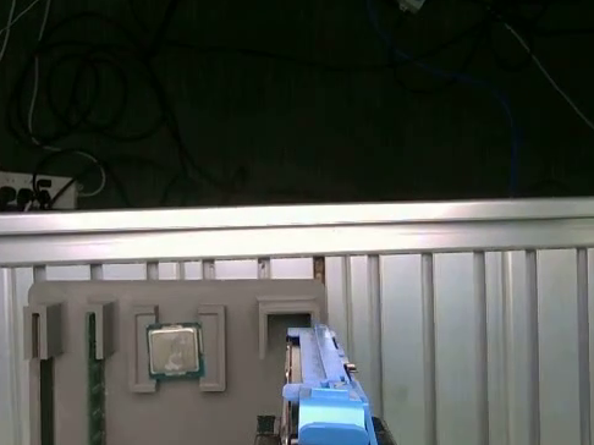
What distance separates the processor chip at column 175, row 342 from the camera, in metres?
0.327

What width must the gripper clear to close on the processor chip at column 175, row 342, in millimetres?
35

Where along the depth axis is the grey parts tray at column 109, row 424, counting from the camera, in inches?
13.2

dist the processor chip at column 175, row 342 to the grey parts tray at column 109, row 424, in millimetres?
77

